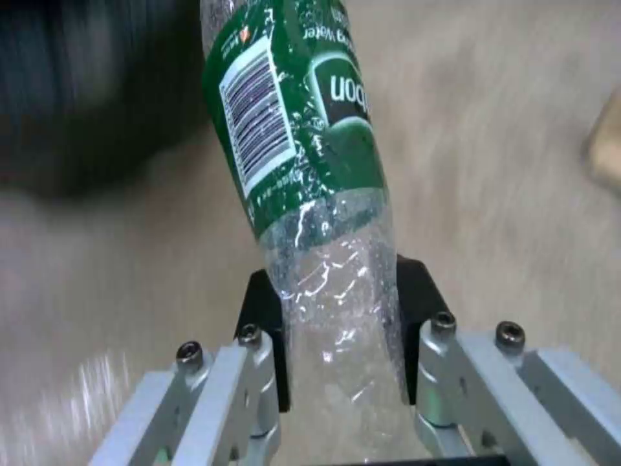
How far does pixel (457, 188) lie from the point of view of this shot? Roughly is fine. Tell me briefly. Estimated at 39 cm.
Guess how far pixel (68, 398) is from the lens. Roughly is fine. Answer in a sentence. It's 27 cm away.
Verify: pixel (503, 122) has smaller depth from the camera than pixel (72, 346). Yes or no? No
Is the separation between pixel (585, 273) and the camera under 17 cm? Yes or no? No
